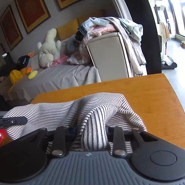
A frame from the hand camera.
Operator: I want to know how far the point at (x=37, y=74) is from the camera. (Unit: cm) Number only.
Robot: 139.2
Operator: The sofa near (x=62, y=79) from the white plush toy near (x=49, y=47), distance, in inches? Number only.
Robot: 29.6
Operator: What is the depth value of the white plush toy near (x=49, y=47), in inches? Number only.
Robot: 52.0
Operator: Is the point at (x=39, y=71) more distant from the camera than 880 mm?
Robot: Yes
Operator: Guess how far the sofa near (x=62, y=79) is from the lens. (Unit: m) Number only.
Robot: 0.914
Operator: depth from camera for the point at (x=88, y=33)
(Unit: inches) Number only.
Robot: 26.3
